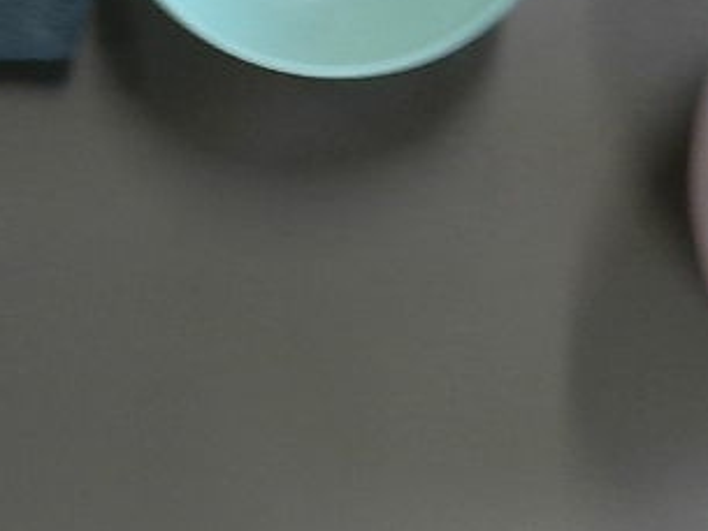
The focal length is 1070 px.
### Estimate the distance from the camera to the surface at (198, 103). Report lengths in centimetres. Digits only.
35.2

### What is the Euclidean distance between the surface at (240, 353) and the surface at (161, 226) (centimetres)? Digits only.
4.9

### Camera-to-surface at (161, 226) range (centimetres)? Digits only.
35.0

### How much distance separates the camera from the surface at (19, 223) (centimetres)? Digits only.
34.8

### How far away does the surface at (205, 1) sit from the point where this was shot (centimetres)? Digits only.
32.4

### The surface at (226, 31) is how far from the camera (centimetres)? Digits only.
31.6

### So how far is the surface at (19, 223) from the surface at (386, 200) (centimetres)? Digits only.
12.0

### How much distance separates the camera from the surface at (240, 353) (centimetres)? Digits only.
35.0

